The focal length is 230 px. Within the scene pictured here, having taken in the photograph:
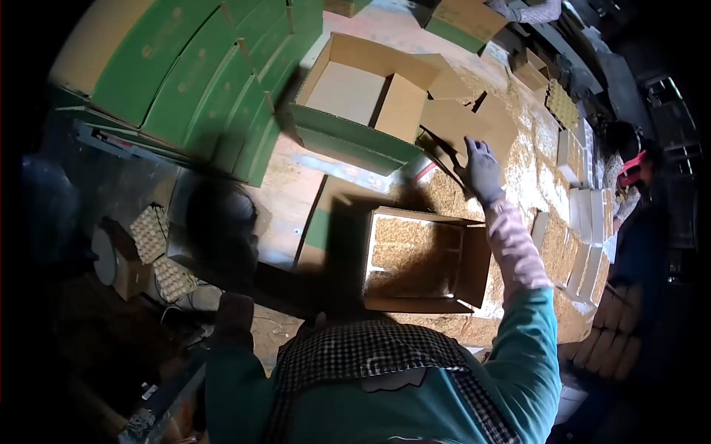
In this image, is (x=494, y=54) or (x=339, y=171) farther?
(x=494, y=54)

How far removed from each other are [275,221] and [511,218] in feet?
1.790

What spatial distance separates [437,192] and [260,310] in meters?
1.237

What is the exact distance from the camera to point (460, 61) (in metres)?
0.674

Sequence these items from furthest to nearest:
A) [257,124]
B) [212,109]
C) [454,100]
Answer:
1. [454,100]
2. [257,124]
3. [212,109]

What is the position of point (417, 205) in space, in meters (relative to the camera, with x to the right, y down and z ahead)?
(0.145, -0.037, 0.620)

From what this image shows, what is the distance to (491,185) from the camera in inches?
14.50

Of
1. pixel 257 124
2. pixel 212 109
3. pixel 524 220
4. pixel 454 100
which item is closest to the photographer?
pixel 212 109

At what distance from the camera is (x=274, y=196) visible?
574mm

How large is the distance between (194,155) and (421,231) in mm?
482

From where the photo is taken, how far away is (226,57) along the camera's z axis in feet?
0.750

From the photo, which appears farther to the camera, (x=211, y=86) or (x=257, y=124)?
(x=257, y=124)

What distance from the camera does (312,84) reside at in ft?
1.402

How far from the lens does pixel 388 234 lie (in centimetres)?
49.3

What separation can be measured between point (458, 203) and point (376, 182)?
25.4 centimetres

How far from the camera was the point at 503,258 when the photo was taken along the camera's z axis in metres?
0.340

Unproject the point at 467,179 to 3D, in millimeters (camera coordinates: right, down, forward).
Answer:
(197, -77, 403)

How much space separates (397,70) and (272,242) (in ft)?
1.725

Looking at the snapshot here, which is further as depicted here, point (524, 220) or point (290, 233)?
point (524, 220)

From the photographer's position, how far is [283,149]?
1.911ft

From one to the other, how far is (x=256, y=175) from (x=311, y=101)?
232mm

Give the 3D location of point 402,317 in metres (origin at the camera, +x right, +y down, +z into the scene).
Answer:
(0.119, 0.313, 0.671)

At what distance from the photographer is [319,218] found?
55.9 cm
